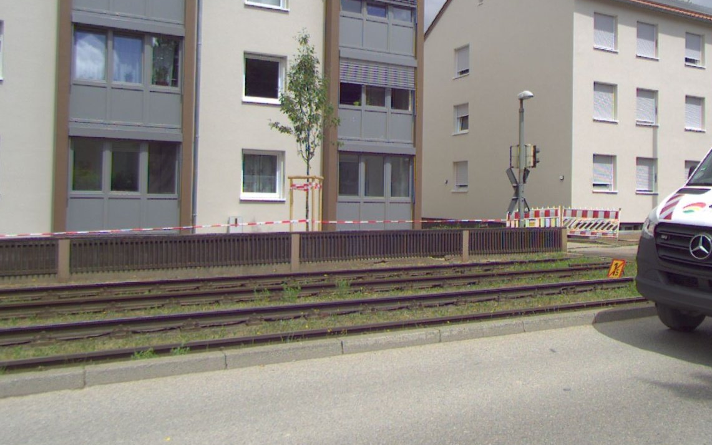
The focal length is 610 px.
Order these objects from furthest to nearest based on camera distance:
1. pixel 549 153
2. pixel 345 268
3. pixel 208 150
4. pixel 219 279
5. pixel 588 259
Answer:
pixel 549 153 → pixel 208 150 → pixel 588 259 → pixel 345 268 → pixel 219 279

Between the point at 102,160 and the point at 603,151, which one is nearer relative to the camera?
the point at 102,160

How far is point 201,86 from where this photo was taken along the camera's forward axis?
54.4ft

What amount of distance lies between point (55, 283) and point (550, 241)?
10.8m

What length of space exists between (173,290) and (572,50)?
1857 centimetres

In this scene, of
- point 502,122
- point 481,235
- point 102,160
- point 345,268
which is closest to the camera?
point 345,268

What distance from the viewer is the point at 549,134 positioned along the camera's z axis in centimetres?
2327

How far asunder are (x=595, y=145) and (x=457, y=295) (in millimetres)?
16577

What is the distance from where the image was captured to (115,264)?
420 inches

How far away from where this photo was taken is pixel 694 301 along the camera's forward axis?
513cm

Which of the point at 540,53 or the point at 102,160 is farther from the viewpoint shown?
the point at 540,53

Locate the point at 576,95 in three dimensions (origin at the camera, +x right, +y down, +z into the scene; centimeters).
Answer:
(826, -456, 2244)

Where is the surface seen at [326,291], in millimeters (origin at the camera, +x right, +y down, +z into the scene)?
(-421, 964, 9195)

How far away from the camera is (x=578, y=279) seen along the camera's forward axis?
9954 millimetres

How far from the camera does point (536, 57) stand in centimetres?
2382

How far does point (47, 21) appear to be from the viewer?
1497cm

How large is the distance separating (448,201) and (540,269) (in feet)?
59.7

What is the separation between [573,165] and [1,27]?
60.4 ft

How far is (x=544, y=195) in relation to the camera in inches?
927

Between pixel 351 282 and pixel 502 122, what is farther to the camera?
pixel 502 122

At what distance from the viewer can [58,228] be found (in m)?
12.2

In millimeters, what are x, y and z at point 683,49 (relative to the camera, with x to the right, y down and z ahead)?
(13980, -7076, 25220)

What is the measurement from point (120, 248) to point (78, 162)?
7048mm
